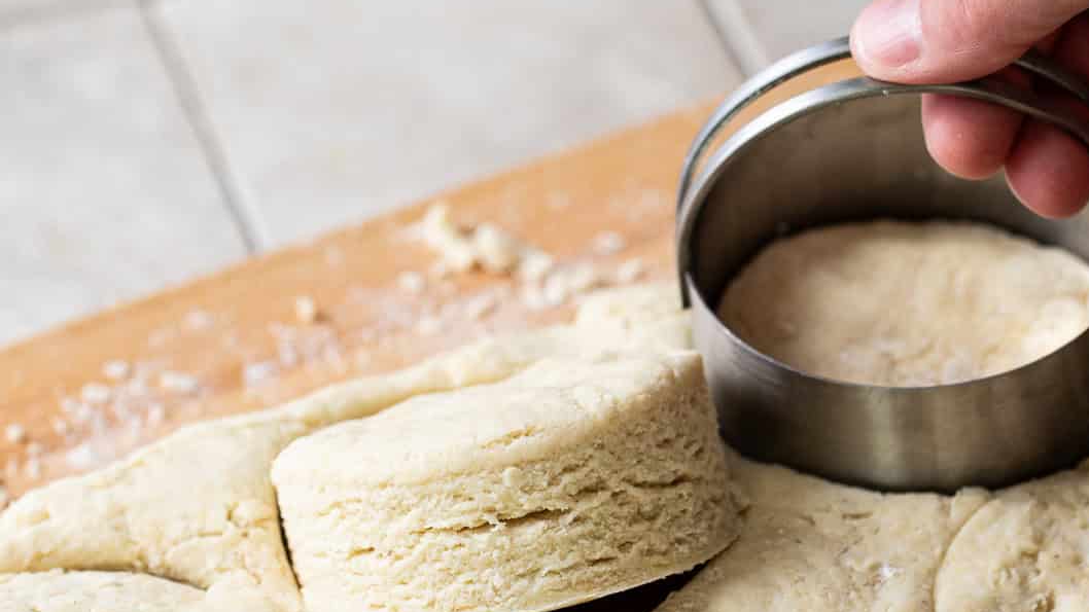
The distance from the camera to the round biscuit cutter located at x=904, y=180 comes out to 475 mm.
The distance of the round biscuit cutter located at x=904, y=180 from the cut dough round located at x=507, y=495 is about 107 mm.
